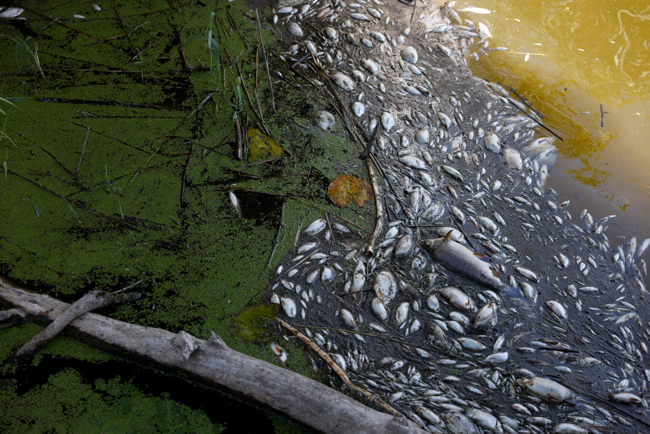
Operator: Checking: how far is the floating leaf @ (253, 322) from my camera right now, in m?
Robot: 1.392 m
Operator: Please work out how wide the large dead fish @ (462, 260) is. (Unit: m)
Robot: 0.089 m
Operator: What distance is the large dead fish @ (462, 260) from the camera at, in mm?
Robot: 1560 mm
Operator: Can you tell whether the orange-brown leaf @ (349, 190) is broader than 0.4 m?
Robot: nope
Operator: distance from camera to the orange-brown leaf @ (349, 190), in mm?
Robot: 1748 mm
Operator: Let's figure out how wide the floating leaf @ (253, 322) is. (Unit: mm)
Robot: 118 mm
